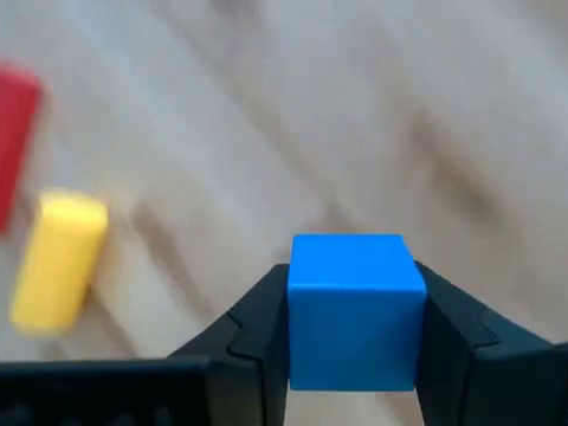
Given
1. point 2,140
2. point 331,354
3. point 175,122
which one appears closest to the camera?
point 331,354

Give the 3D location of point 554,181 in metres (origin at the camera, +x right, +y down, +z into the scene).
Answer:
(0.094, -0.011, 0.127)

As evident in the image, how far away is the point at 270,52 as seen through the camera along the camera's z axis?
0.526 feet

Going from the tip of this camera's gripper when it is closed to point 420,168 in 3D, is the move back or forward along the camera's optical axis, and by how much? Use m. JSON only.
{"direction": "forward", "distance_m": 0.035}

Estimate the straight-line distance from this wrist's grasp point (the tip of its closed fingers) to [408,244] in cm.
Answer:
5.1

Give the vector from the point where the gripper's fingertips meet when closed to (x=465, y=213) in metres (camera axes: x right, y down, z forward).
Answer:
(0.050, -0.019, 0.030)

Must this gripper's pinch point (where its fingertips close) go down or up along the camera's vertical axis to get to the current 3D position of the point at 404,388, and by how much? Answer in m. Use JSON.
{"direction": "down", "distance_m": 0.022}

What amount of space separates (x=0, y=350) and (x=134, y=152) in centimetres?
15.5

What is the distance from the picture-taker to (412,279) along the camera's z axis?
0.272ft

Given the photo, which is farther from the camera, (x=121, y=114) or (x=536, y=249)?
(x=121, y=114)

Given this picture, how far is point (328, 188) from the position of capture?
0.157m

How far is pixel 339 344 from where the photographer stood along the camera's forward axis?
0.277ft

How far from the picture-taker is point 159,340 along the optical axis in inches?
7.67

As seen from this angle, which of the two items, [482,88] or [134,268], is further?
[134,268]

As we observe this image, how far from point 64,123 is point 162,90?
62 millimetres

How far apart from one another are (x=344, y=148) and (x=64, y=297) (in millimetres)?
143

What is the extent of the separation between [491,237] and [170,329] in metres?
0.151

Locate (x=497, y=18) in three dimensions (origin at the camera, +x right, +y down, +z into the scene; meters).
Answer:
(0.075, -0.068, 0.129)

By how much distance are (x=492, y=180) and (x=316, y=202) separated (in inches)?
2.65

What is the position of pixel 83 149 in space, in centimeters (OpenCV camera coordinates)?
(-10.2, -3.2, 20.1)

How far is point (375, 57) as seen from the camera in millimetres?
145

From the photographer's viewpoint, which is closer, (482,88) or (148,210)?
(482,88)

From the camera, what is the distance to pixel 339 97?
0.152 m

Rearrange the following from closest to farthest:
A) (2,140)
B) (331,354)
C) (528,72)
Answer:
1. (331,354)
2. (528,72)
3. (2,140)

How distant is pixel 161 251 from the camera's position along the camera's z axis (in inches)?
7.45

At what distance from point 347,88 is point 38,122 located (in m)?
0.166

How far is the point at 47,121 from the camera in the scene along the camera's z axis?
0.207 meters
